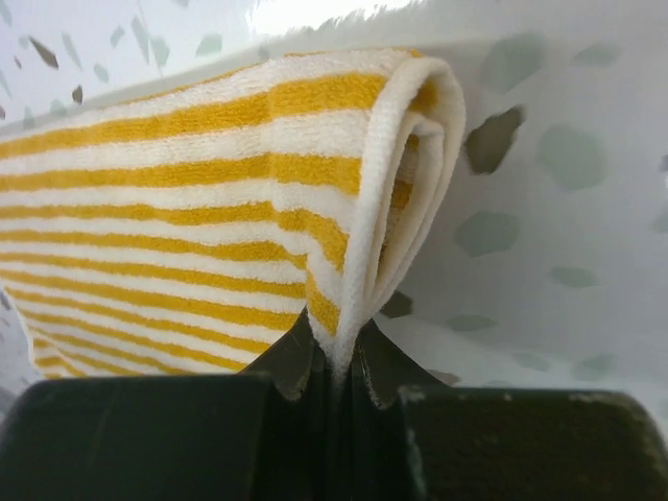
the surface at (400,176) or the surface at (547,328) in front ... the surface at (400,176)
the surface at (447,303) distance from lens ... 5.6 in
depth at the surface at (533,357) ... 5.4 in
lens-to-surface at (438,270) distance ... 5.4 in
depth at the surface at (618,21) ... 3.4 in
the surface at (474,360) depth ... 5.9 in
